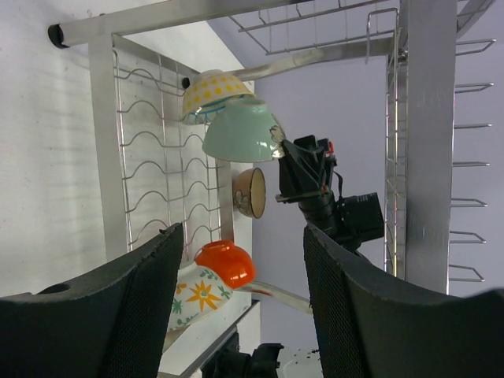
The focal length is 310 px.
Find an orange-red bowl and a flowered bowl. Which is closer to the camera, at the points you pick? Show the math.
Orange-red bowl: at (227, 263), depth ≈ 47.8 cm
Flowered bowl: at (197, 295), depth ≈ 35.5 cm
Compare the depths: 35.5 < 47.8
Answer: flowered bowl
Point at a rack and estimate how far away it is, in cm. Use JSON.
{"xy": [102, 118], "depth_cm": 29.9}
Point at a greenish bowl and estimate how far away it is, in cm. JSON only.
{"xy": [242, 133], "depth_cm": 37.9}
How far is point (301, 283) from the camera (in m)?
0.986
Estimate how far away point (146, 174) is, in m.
0.452
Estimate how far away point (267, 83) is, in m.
1.002
